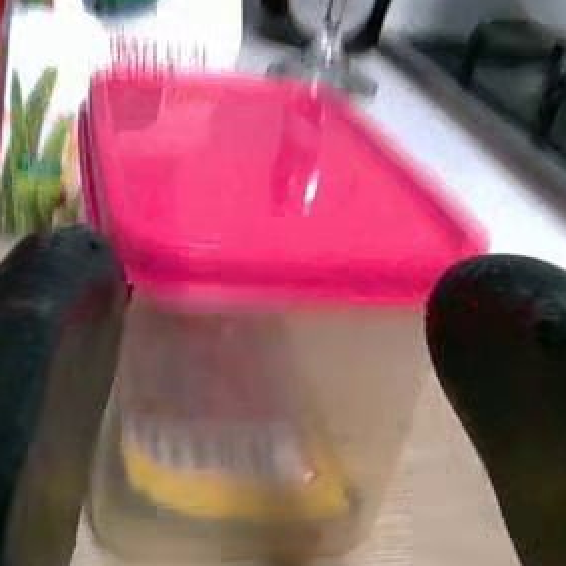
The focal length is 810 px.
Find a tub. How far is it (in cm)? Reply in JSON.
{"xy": [261, 316], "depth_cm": 12.9}
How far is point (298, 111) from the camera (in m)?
0.190
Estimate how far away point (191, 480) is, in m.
0.145
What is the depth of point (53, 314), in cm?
7.6
